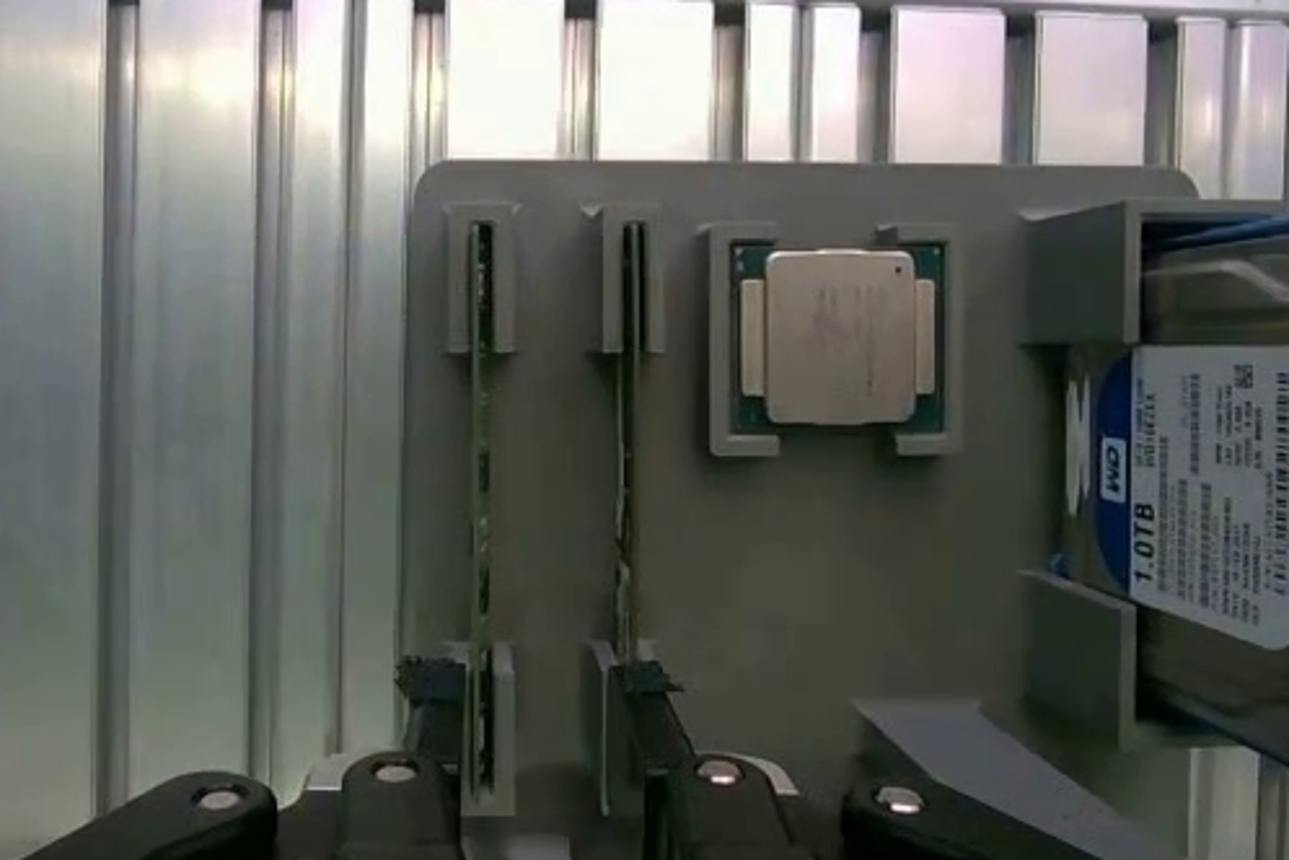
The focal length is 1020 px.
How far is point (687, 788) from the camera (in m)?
0.103
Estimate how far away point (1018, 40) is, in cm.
27.8
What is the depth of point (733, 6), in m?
0.274
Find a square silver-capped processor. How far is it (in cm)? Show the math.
Pixel: (839, 314)
Edges: (839, 252), (839, 423)
Size in the image = 423 − 252 = 171 px
Actual size ≈ 4.2 cm
Depth = focal length × actual size / size in the image = 1020 × 4.2 / 171 = 25.1 cm
